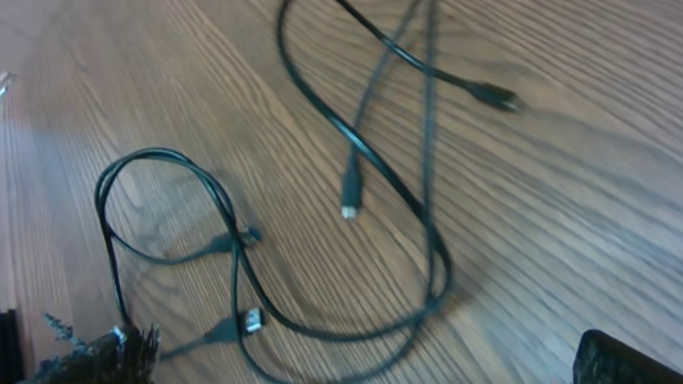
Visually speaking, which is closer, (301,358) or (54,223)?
(301,358)

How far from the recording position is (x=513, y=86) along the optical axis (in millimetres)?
243

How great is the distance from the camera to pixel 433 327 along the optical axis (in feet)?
0.747

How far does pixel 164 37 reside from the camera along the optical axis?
0.479 m

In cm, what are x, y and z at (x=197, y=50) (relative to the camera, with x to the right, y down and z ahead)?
(-14.3, -14.1, 43.5)

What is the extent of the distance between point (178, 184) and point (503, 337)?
0.972 ft

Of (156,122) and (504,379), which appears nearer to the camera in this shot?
(504,379)

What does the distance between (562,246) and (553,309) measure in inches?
1.23

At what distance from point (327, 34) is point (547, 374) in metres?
0.277

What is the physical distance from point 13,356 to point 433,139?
46.0 cm

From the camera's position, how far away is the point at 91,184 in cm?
46.8

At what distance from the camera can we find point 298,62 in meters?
0.348

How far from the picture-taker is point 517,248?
21.6cm

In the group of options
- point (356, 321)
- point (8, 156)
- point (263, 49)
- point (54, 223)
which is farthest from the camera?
point (8, 156)

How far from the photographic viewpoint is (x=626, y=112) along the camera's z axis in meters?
0.206

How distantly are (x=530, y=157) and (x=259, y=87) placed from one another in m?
0.232

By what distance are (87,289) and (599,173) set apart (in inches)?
17.06

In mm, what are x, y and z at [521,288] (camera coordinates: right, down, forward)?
(91, 48, 209)

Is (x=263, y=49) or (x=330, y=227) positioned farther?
(x=263, y=49)

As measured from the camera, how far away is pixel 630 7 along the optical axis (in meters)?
0.220

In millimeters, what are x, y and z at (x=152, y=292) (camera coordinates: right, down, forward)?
(-155, 83, 362)

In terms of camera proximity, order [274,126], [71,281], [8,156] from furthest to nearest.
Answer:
[8,156]
[71,281]
[274,126]

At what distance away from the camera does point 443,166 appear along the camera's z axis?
0.827 ft
